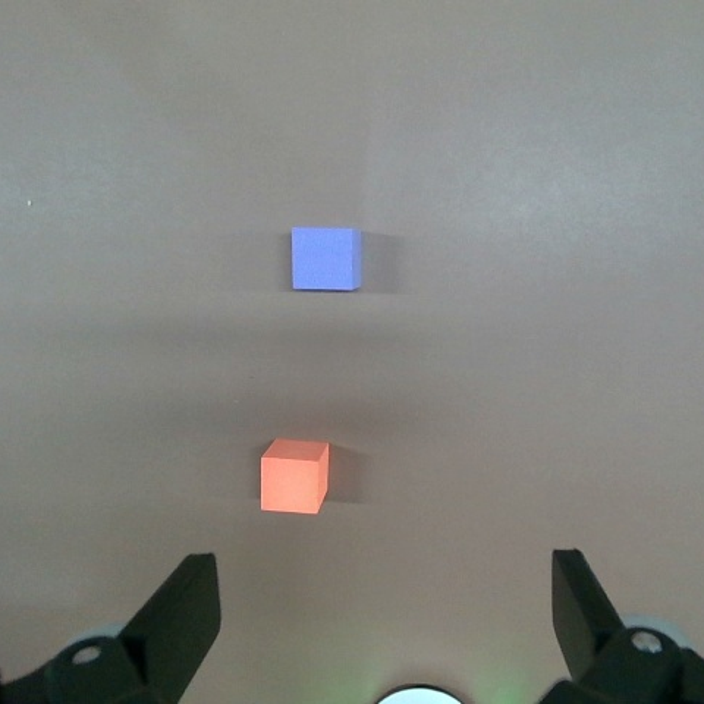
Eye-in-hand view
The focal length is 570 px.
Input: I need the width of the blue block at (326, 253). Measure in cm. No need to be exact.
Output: 7
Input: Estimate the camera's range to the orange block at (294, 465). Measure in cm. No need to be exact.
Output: 60
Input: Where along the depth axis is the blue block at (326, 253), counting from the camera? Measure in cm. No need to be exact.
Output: 55
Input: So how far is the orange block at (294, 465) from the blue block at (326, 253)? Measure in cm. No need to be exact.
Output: 23
